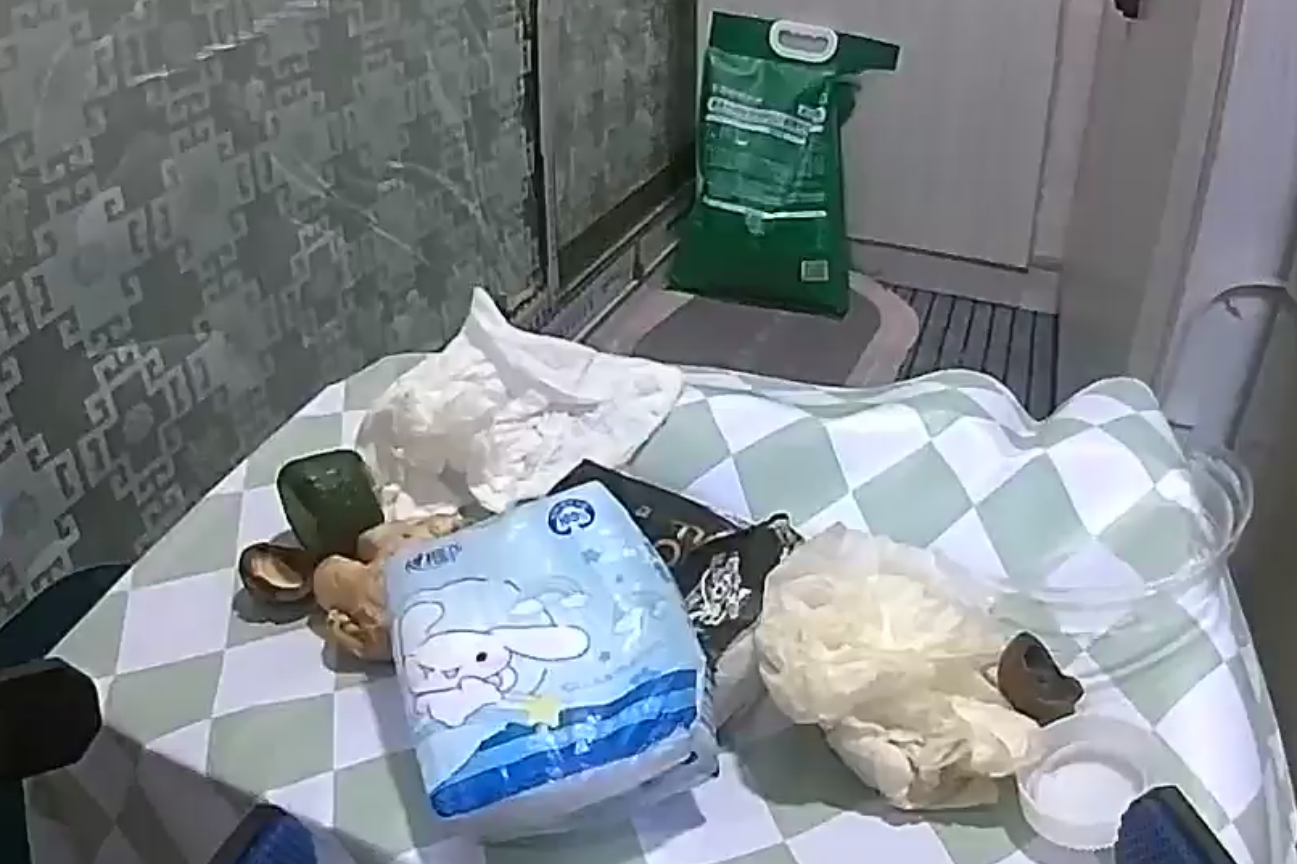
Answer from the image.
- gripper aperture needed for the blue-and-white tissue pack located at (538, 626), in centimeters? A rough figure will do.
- 6 centimeters
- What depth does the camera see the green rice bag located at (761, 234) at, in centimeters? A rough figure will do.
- 136 centimeters
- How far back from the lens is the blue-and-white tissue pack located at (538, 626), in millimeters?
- 196 millimeters
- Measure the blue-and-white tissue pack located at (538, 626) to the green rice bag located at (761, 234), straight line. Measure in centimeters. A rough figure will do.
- 124 centimeters
